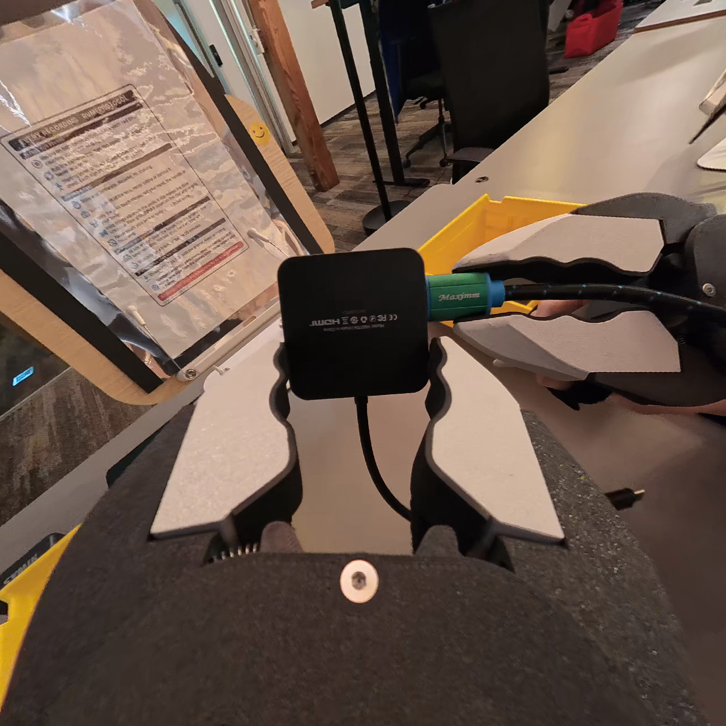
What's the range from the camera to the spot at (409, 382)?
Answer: Relative to the camera, the spot at (409, 382) sits at a depth of 13.2 centimeters.
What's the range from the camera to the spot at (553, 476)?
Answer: Relative to the camera, the spot at (553, 476) sits at a depth of 7.1 centimeters.
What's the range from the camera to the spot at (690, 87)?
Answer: Relative to the camera, the spot at (690, 87) sits at a depth of 81.9 centimeters.
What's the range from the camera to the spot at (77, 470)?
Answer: Relative to the camera, the spot at (77, 470) sits at a depth of 52.3 centimeters.
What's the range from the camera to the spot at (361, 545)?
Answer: Relative to the camera, the spot at (361, 545) sits at a depth of 33.1 centimeters.
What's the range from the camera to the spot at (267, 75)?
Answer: Relative to the camera, the spot at (267, 75) sits at a depth of 369.5 centimeters.
